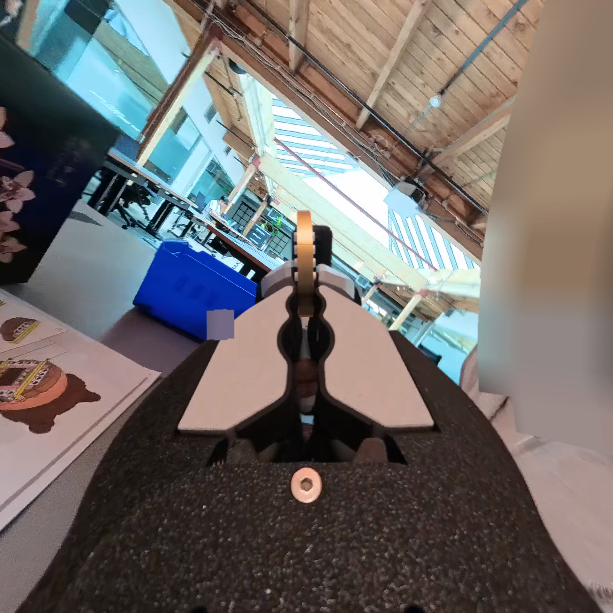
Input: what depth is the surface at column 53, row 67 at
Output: Approx. 3612 mm
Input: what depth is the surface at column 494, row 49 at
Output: Approx. 2258 mm
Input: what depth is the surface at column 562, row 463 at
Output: Approx. 191 mm
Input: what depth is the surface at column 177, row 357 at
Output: Approx. 335 mm
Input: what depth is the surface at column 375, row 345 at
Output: Approx. 88 mm
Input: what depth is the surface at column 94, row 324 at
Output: Approx. 287 mm
